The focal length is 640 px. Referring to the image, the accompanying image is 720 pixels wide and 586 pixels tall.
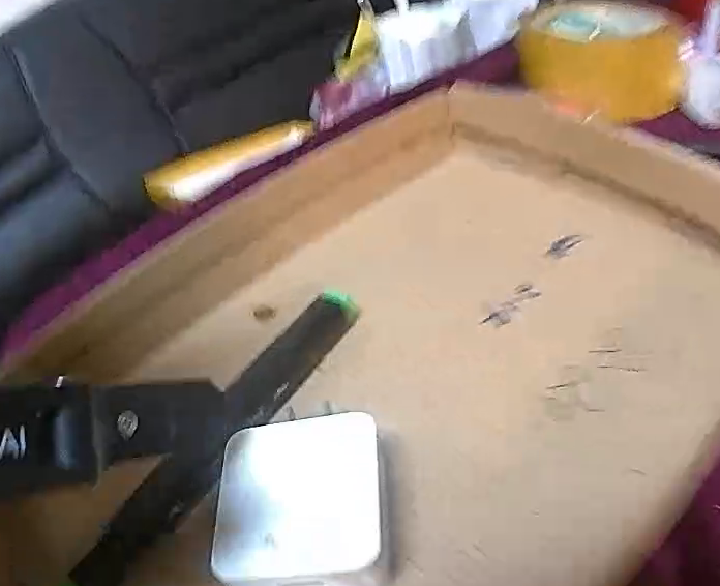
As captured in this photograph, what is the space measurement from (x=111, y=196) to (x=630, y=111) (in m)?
0.892

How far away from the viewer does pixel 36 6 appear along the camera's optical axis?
41.57 inches

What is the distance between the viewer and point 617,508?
0.544 ft

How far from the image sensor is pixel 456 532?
0.557ft

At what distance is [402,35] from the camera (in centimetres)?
91.0

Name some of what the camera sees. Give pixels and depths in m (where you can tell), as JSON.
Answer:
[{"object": "marker", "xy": [204, 452]}, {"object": "tray", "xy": [549, 515], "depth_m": 0.169}, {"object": "charger", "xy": [302, 509], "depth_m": 0.156}]

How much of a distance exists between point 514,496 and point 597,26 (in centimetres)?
35.0

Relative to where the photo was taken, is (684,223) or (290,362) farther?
(684,223)

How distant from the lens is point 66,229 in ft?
3.258

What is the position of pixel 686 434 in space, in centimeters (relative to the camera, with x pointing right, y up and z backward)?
(10.5, -3.9, -18.1)

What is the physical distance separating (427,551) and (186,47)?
111.0 centimetres

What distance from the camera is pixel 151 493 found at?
0.616 feet

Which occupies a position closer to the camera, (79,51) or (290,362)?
(290,362)

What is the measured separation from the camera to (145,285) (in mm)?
254

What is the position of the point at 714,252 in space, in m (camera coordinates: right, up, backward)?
(0.153, 0.026, -0.247)

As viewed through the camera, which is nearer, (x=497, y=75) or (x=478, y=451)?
(x=478, y=451)

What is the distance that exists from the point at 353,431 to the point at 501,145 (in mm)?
205

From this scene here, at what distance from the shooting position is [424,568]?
0.162 metres
